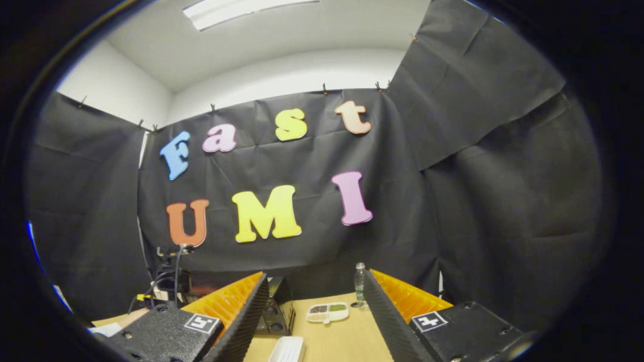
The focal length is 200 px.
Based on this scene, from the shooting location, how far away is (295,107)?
1.22 m

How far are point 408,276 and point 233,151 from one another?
1.31 meters

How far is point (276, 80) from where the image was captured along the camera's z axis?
155.2cm

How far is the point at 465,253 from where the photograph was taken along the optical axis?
25.57 inches

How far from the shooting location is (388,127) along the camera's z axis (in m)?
1.16

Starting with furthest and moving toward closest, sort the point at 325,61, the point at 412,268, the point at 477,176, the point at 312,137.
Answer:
the point at 325,61
the point at 312,137
the point at 412,268
the point at 477,176

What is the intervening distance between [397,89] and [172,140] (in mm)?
1537

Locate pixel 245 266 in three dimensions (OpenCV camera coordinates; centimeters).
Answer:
(-39.6, 50.0, 86.0)

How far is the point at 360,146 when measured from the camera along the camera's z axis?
1.12 metres

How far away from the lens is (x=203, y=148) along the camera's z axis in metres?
1.03

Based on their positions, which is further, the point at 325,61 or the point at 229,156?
the point at 325,61

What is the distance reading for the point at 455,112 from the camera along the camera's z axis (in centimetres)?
65.0

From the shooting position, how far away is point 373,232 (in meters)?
0.95

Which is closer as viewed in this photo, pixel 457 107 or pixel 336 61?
pixel 457 107

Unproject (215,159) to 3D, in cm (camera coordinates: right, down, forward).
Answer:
(-64.3, -16.2, 104.7)

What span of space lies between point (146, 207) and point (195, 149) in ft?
1.69

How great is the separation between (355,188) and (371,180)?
10.4 cm

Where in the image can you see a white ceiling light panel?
(253, 0)
